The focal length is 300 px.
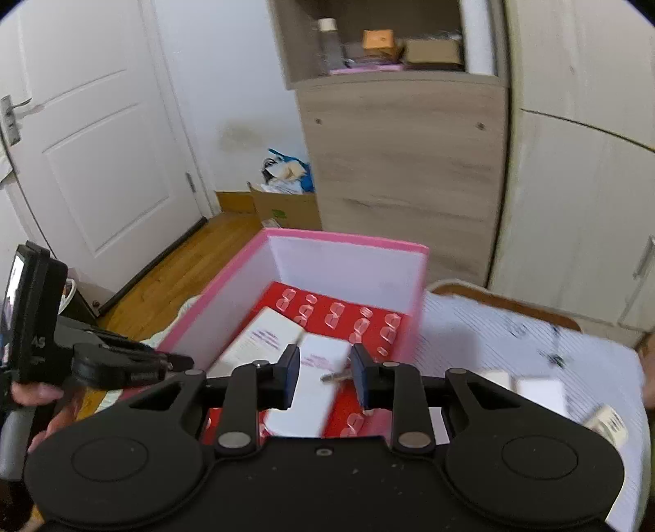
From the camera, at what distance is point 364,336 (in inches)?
13.59

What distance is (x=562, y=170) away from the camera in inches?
15.60

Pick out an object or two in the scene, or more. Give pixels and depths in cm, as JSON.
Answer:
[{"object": "box", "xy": [348, 242], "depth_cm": 34.5}, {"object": "remotes", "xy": [266, 340], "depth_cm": 33.4}, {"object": "keys", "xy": [338, 375], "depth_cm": 30.0}]

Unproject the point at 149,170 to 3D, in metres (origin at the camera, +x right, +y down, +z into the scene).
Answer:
(-0.789, -0.513, 1.156)

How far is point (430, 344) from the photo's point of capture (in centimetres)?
34.0

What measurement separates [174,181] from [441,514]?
1.556m

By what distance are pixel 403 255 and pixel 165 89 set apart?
141.3cm

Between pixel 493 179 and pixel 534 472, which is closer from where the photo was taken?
pixel 534 472

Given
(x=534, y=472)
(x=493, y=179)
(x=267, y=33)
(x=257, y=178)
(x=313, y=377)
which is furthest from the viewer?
(x=257, y=178)

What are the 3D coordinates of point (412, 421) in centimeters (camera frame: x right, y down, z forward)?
(2.1, 3.2, 6.4)

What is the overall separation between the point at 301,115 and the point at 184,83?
0.953 meters

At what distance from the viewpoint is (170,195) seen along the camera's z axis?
1302 millimetres

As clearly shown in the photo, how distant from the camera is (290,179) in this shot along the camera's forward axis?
1065 mm

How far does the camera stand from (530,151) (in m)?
0.413

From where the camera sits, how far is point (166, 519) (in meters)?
0.033

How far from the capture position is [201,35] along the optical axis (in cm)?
89.9

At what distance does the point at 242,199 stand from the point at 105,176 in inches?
27.44

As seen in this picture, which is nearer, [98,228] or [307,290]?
[307,290]
